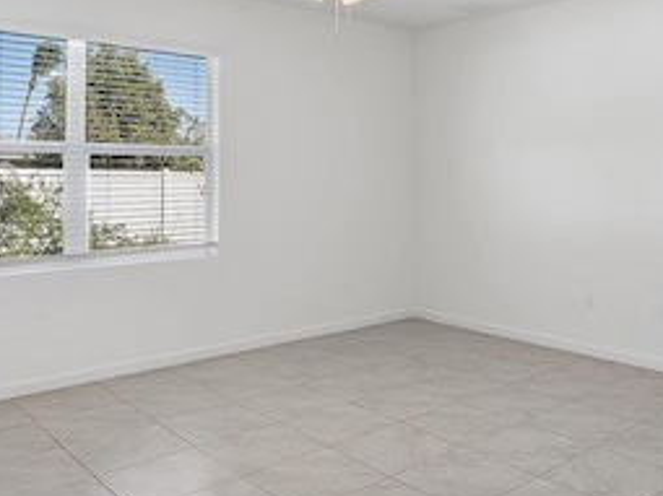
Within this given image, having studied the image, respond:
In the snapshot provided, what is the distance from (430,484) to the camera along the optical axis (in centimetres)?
318

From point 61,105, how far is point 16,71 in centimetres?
31

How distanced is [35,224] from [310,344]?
6.86ft

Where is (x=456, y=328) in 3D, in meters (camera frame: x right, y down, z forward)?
(1.07, 0.66, 6.11)

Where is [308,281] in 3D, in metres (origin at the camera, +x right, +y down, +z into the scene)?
(-0.14, 0.25, 5.93)

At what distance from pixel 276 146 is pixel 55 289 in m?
1.81

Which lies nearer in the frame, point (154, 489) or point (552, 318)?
point (154, 489)

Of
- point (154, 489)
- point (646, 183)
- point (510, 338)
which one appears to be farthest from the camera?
point (510, 338)

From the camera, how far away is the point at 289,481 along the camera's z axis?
3308 millimetres

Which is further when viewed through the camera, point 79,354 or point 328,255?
point 328,255

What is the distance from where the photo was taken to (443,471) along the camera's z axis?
10.9ft

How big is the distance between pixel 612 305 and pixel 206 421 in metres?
2.76

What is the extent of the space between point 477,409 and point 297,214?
2322 mm

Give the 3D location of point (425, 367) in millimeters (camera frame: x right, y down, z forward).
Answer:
(656, 788, 4983)

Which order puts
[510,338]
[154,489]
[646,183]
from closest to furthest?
[154,489]
[646,183]
[510,338]

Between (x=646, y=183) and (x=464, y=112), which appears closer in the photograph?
(x=646, y=183)

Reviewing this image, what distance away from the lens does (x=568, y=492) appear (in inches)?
119

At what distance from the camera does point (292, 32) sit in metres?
5.62

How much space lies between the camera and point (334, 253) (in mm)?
6055

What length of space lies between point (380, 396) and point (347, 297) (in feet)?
5.94

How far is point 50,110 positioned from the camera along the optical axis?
474 cm

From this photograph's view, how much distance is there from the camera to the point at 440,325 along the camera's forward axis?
623cm

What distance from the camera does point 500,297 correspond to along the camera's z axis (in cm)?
581
